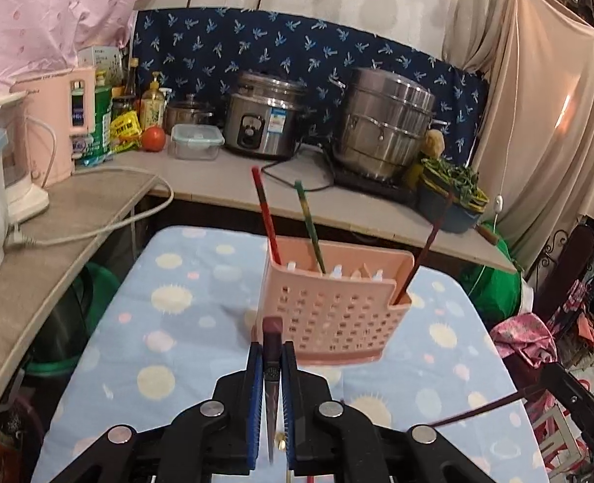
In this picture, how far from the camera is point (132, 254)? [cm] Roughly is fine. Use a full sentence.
Point (132, 254) is at a depth of 67 centimeters.
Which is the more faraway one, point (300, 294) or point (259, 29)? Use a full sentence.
Of point (300, 294) and point (259, 29), the one sitting further away is point (259, 29).
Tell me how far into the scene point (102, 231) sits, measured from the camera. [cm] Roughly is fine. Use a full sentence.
The image puts point (102, 231) at a depth of 39 centimeters.
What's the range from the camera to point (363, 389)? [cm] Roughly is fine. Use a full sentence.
The z-distance from the camera to point (363, 389) is 35 centimeters.
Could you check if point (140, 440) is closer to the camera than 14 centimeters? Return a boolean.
True
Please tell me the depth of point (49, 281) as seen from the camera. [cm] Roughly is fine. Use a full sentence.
The range from the camera to point (49, 281) is 28 centimeters.
